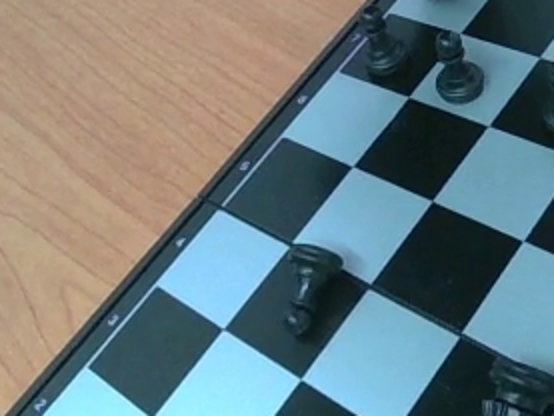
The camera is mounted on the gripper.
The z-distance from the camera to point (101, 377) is 9.5 in.
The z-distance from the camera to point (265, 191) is 10.2 in.
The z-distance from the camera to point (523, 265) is 8.1 in.
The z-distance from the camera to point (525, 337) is 7.6 in.
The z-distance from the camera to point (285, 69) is 12.4 in.
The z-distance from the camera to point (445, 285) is 8.3 in.
